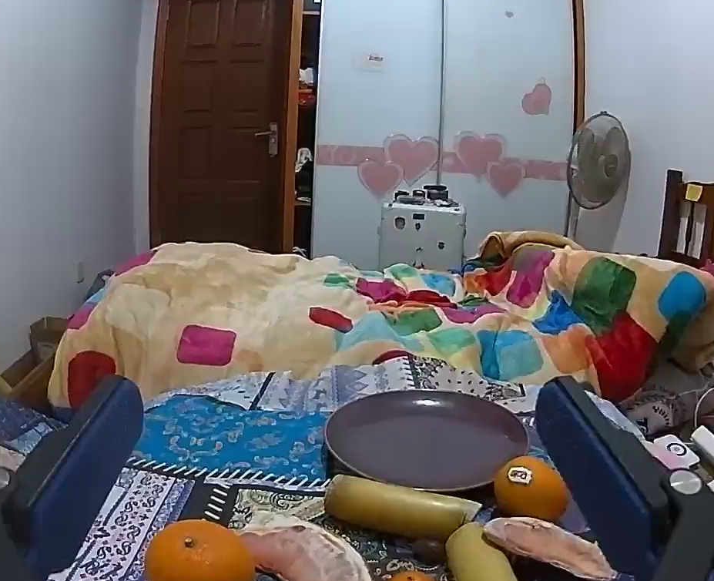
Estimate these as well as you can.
How much distance separates the camera from the standing fan at column 596, row 164? A rough figure will do. Use a full sentence.
The camera's distance to the standing fan at column 596, row 164 comes out to 1773mm.

How much distance separates the camera from the peeled pomelo segment at column 315, row 569? A rough figure will do. Use a full sentence.
The camera's distance to the peeled pomelo segment at column 315, row 569 comes out to 267mm.

How much distance separates the camera from the colourful blanket at column 375, row 317? A rough figure will do. Use a full sentence.
The camera's distance to the colourful blanket at column 375, row 317 comes out to 825mm.

How much distance separates the camera from the large orange at column 199, row 569? A rough figure will do. Use a full sentence.
The camera's distance to the large orange at column 199, row 569 comes out to 223mm.

How much distance separates the camera from the stickered orange at column 531, row 486? A rough figure will do. Use a full sentence.
The camera's distance to the stickered orange at column 531, row 486 comes out to 303mm.

How much distance separates the camera from the purple plate at column 426, row 441? A rough figure will do. Use a full sentence.
The camera's distance to the purple plate at column 426, row 441 comes out to 448mm.

